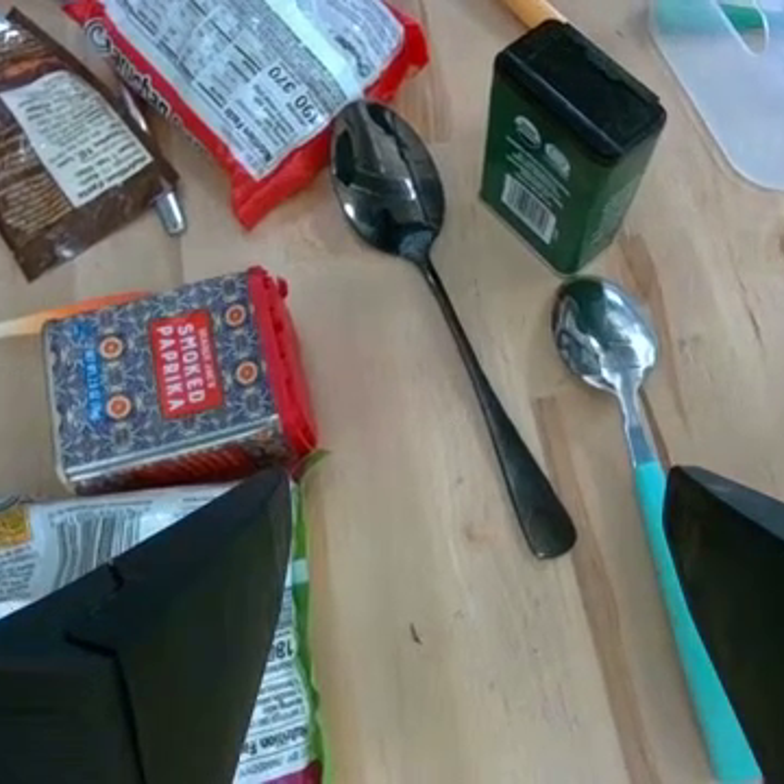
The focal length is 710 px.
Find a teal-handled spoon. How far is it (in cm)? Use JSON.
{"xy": [602, 334], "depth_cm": 28.4}
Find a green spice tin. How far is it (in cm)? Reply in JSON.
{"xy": [573, 109], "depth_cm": 23.0}
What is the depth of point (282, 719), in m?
0.218
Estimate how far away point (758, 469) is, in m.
0.276
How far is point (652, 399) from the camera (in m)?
0.285
